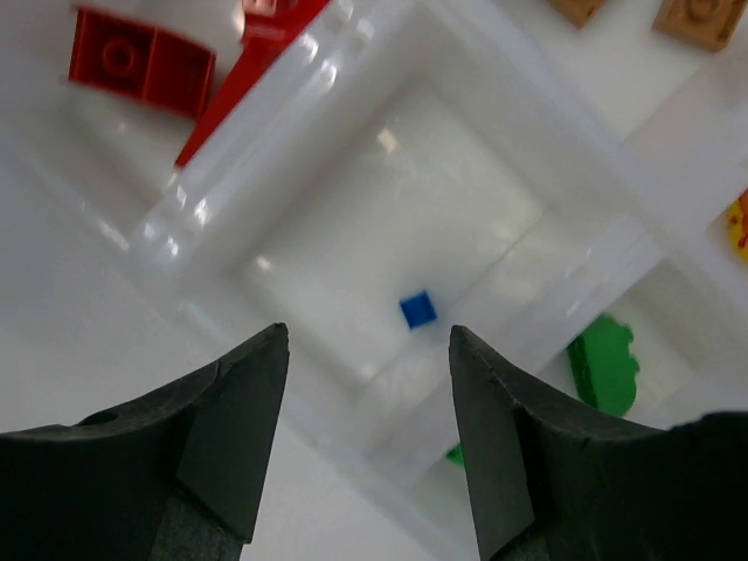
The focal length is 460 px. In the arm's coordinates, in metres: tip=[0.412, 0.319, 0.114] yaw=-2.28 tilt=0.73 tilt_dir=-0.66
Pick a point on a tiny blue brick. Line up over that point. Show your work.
Tiny blue brick: pixel (418, 312)
Going straight down, the gripper lands at: (383, 287)
Error right in the picture ≈ 0.019 m
Error up in the picture ≈ -0.011 m
Picture right, in the arm's axes = (cos(yaw), sin(yaw)) = (cos(-2.28), sin(-2.28)) = (-0.651, -0.759)
Picture up, in the arm's axes = (-sin(yaw), cos(yaw)) = (0.759, -0.651)
Move = error right × picture right + error up × picture up = 0.019 × (-0.651, -0.759) + (-0.011) × (0.759, -0.651) = (-0.021, -0.007) m
Target = tip + move = (0.412, 0.319) + (-0.021, -0.007) = (0.391, 0.312) m
Distance to move = √((-0.021)² + (-0.007)²) = 0.022 m
Lined up already (within 0.02 m)? 0.022 ≥ 0.02, so no
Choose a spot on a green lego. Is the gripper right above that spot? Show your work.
Green lego: pixel (603, 365)
Going straight down, the gripper lands at: (383, 287)
Error right in the picture ≈ 0.104 m
Error up in the picture ≈ -0.031 m
Picture right, in the arm's axes = (cos(yaw), sin(yaw)) = (cos(-2.28), sin(-2.28)) = (-0.651, -0.759)
Picture up, in the arm's axes = (-sin(yaw), cos(yaw)) = (0.759, -0.651)
Move = error right × picture right + error up × picture up = 0.104 × (-0.651, -0.759) + (-0.031) × (0.759, -0.651) = (-0.091, -0.059) m
Target = tip + move = (0.412, 0.319) + (-0.091, -0.059) = (0.321, 0.260) m
Distance to move = √((-0.091)² + (-0.059)²) = 0.108 m
Lined up (within 0.02 m)? 0.108 ≥ 0.02, so no
